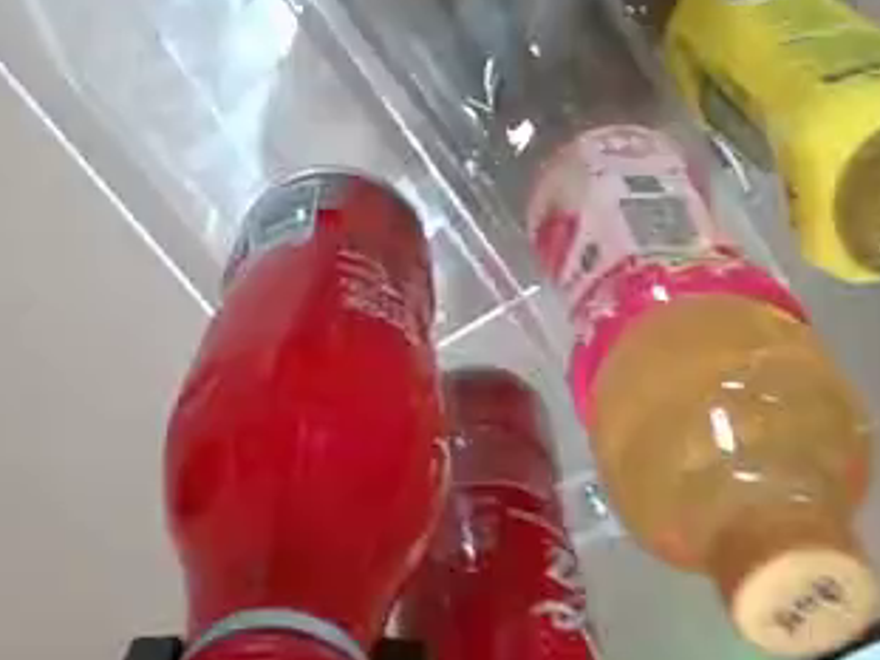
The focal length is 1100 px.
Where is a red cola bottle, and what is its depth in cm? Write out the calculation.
Location: (309, 414)
Opposite edges: (169, 526), (427, 530)
Size in the image = √((427 − 169)² + (530 − 526)²) = 258 px
Physical size ≈ 4.2 cm
Depth = focal length × physical size ÷ size in the image = 1100 × 4.2 ÷ 258 = 17.9 cm
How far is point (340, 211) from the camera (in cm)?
25.3
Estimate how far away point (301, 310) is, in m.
0.206
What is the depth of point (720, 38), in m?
0.397
